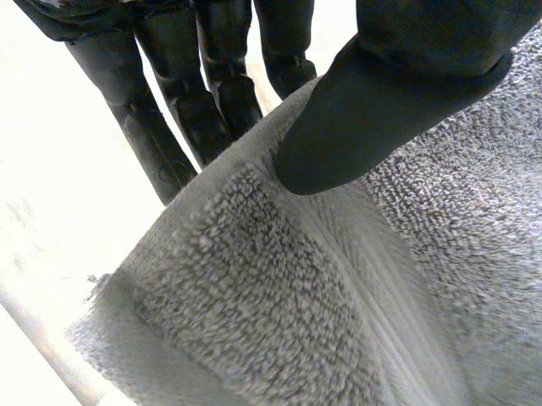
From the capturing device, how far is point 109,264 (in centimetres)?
61.5

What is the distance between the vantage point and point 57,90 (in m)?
0.568

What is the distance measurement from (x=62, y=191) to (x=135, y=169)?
12.8 cm

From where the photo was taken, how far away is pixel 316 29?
2.329 ft

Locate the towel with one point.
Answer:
(296, 321)

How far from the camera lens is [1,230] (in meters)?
0.558

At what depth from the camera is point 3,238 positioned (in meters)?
0.560

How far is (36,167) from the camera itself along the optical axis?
0.567 meters

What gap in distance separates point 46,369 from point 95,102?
487 millimetres

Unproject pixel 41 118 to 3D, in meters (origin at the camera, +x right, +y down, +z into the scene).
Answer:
(-0.395, -0.149, 0.564)

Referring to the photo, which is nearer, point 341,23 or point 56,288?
point 56,288

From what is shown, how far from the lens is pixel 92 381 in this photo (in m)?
0.621

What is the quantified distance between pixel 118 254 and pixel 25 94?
1.029 feet

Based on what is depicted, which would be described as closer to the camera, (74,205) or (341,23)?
(74,205)

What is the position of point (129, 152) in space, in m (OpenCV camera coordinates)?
(-0.262, -0.098, 0.612)

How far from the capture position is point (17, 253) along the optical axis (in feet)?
1.864

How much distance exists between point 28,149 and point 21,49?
0.539 ft
